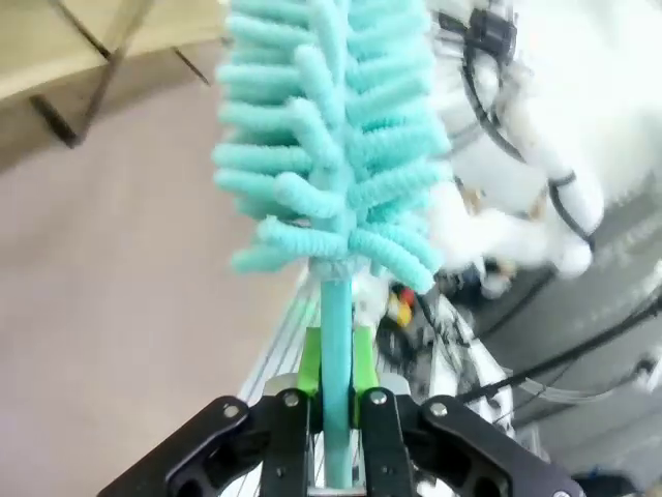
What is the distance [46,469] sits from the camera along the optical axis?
0.830 feet

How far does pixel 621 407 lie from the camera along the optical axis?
186.8 cm

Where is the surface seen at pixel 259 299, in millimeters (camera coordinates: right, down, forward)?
(-118, 75, 602)

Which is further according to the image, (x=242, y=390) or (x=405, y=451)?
(x=242, y=390)

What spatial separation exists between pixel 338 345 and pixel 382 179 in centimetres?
5.3

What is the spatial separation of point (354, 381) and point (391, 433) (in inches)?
1.06

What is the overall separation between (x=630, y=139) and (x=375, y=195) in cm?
386.2

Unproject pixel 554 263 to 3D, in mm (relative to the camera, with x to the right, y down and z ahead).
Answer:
(545, 23, 803)

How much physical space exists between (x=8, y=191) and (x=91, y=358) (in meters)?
0.241

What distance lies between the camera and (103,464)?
0.307 metres

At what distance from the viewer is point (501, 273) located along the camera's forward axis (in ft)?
7.554

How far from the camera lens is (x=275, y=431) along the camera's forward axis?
9.4 cm

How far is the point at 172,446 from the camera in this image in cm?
8.5

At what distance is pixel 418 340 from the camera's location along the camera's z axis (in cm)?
111.7

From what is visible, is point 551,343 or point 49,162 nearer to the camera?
point 49,162

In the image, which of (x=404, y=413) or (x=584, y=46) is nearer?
(x=404, y=413)

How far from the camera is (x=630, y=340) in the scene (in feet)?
7.245

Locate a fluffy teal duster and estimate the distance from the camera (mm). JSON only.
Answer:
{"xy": [331, 155], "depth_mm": 95}
